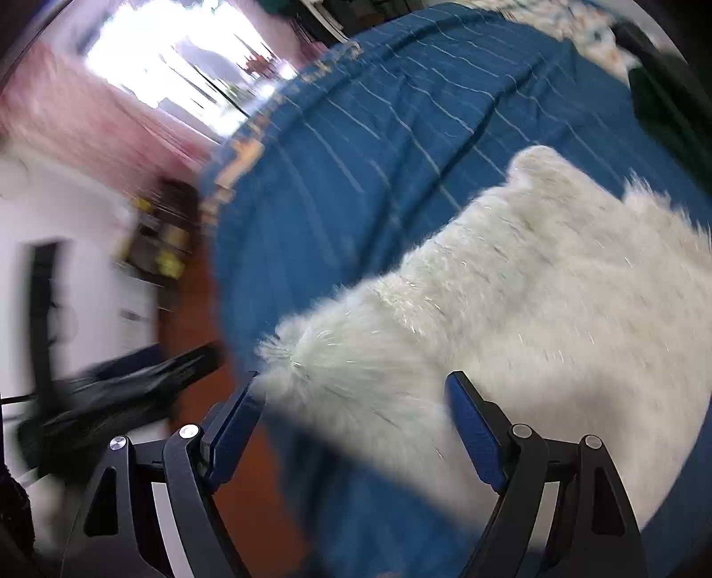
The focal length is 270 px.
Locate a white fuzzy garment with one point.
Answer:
(533, 289)

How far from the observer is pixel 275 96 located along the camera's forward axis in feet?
1.852

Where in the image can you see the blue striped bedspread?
[356, 133]
